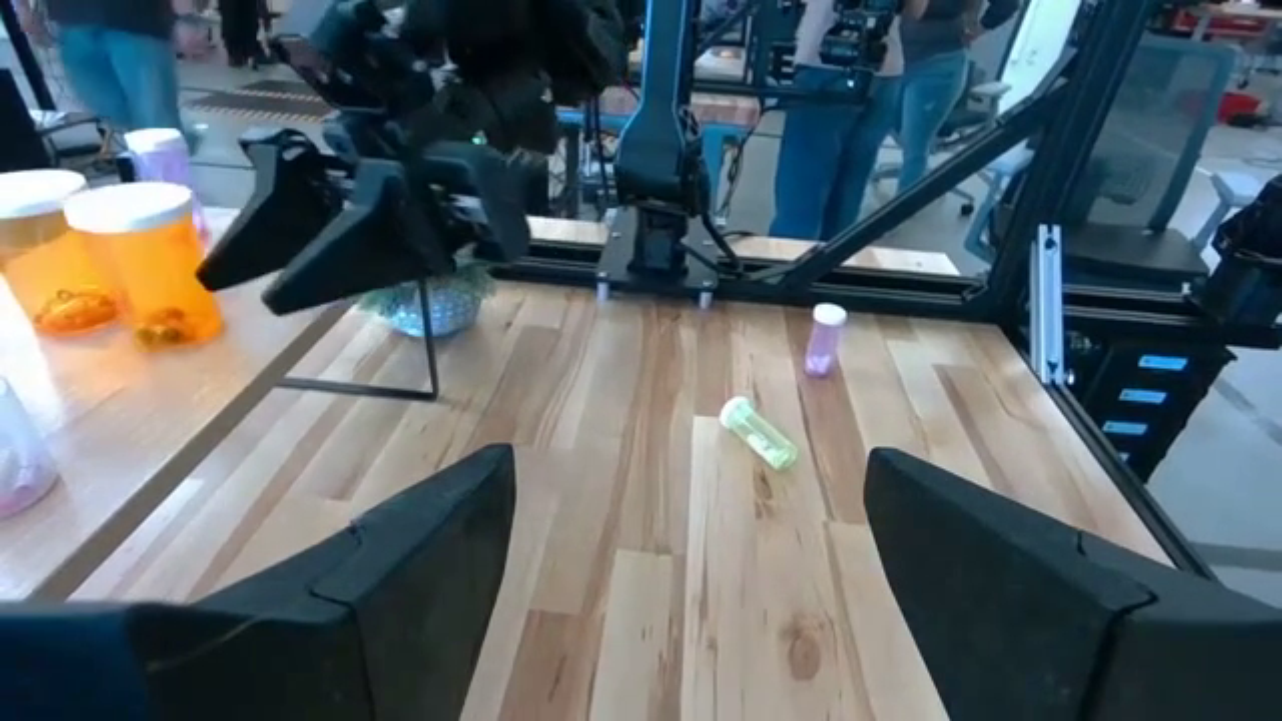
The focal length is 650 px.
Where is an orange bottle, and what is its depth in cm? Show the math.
Location: (131, 217)
Endpoints: (124, 184), (162, 348)
Size in pixels = sqrt((162 - 124)^2 + (348 - 184)^2) = 168 px
Physical size: about 7.6 cm
Depth = focal length * physical size / size in pixels = 650 * 7.6 / 168 = 29.4 cm
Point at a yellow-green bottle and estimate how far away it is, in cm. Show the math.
Location: (746, 423)
Endpoints: (728, 404), (788, 465)
Size in pixels = sqrt((788 - 728)^2 + (465 - 404)^2) = 86 px
Physical size: about 6.5 cm
Depth = focal length * physical size / size in pixels = 650 * 6.5 / 86 = 49.1 cm
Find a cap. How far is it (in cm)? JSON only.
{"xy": [830, 313], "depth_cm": 55.4}
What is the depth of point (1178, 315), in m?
0.666
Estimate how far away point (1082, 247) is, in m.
1.946
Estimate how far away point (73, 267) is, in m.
0.299
